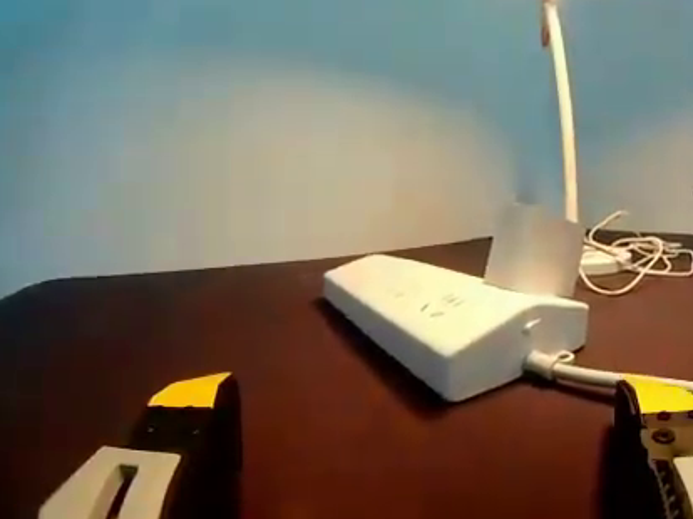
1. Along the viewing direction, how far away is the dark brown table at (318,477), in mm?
103
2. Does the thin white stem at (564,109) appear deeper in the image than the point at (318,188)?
no
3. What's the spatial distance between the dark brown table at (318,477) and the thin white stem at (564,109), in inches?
19.0
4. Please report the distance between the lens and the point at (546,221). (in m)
0.183
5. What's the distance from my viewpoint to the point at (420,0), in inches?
23.9
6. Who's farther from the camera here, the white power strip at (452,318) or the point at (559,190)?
point at (559,190)
